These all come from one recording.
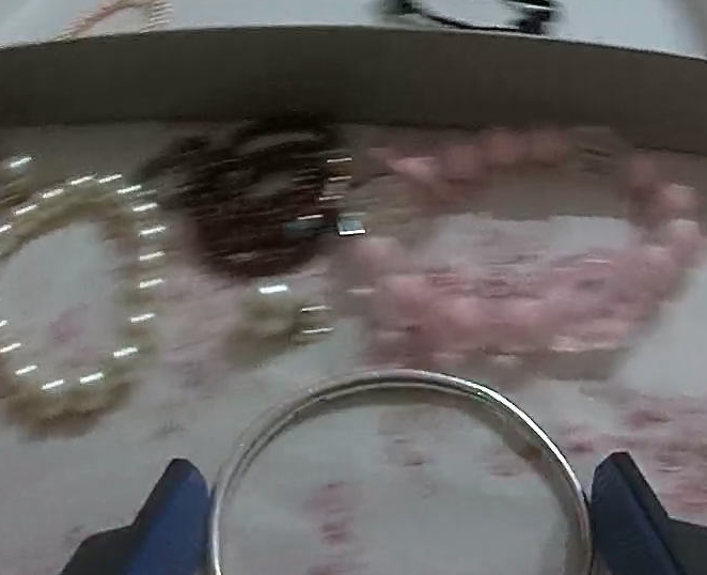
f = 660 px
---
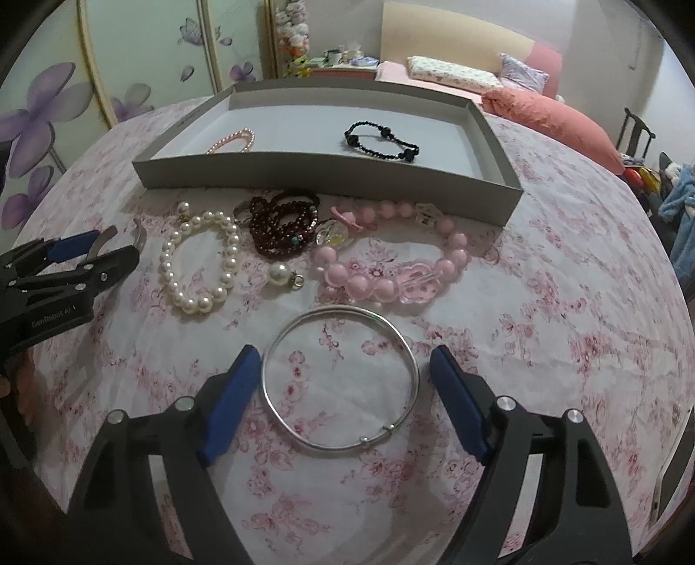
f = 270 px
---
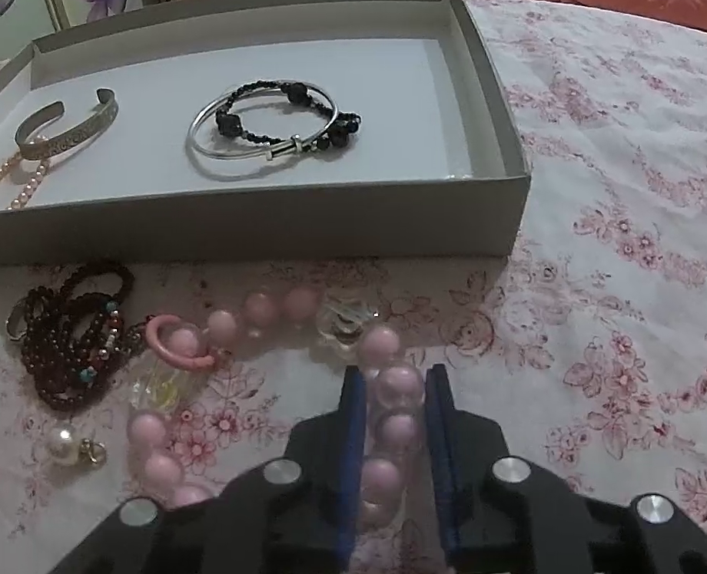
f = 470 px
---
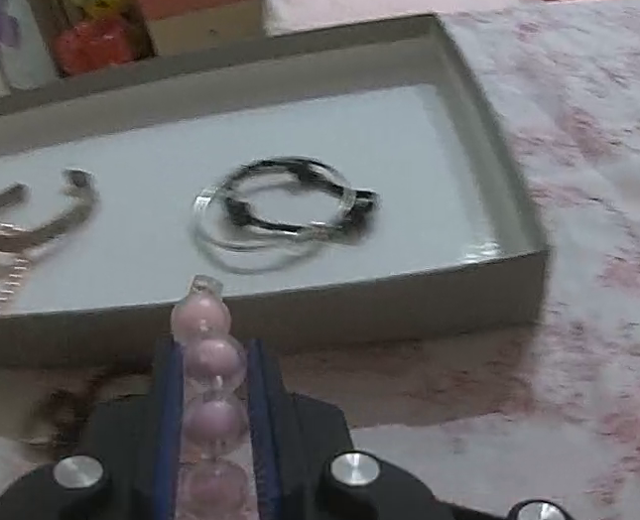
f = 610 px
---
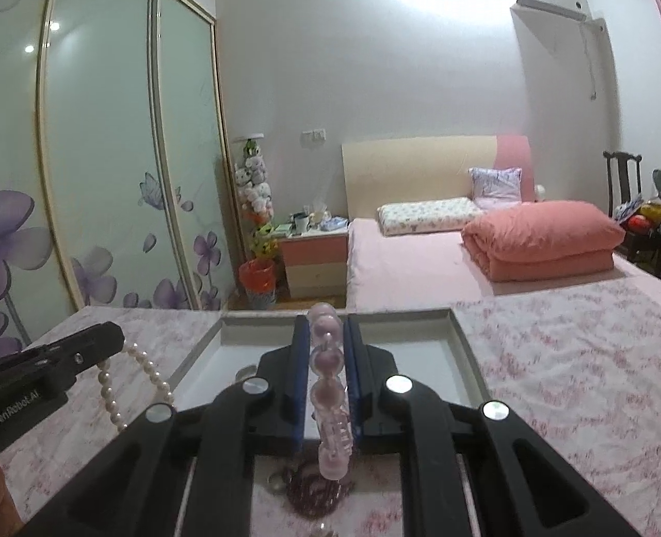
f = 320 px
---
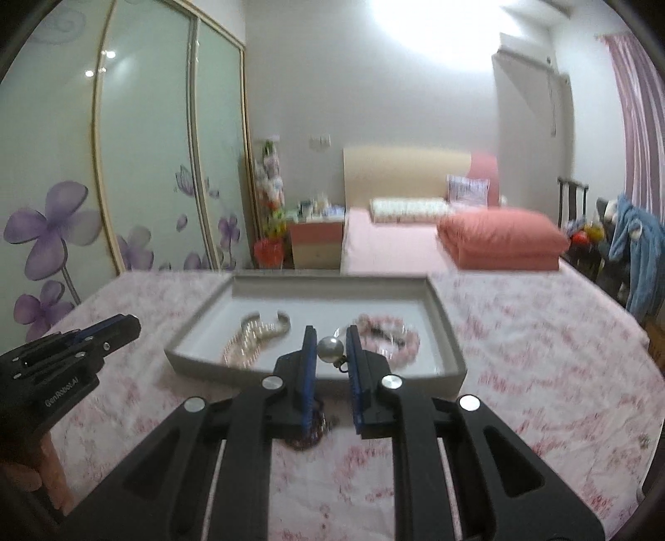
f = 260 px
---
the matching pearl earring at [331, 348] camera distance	115mm
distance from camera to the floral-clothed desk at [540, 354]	231mm
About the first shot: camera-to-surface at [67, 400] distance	135mm
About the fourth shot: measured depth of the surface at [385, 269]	238mm
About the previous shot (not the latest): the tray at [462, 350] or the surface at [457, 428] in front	the surface at [457, 428]
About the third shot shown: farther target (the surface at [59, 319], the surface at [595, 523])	the surface at [59, 319]
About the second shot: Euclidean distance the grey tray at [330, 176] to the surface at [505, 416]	160mm
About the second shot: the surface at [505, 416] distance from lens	64mm
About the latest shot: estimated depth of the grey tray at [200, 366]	235mm
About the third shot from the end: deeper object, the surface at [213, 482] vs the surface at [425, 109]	the surface at [425, 109]
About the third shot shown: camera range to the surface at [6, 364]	142mm
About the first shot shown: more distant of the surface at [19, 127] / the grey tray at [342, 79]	the surface at [19, 127]
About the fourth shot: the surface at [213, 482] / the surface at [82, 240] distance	204mm
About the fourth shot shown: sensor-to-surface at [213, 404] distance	119mm
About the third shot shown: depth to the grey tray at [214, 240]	151mm
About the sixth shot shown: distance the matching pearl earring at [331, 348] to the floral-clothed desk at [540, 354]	299mm
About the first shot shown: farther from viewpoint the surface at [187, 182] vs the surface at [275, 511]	the surface at [187, 182]
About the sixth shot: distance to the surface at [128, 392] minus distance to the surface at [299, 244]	-1917mm
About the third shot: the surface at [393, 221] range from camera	141mm
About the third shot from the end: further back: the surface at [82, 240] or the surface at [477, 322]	the surface at [82, 240]
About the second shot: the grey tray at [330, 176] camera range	164mm
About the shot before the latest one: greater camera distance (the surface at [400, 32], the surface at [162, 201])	the surface at [400, 32]
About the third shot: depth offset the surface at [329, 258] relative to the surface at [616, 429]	44mm
